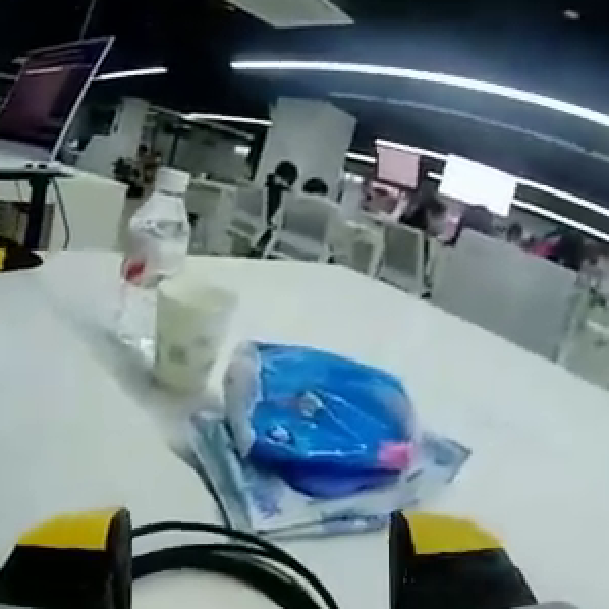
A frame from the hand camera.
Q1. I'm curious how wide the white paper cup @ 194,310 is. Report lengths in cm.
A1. roughly 5.5 cm

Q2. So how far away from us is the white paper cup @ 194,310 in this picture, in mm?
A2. Depth: 332 mm.

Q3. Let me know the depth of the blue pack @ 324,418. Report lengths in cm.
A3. About 30.0 cm.

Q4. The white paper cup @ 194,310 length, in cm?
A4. Around 9.9 cm long.

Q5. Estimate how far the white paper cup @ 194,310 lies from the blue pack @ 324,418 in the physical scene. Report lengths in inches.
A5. Close to 5.0 in.

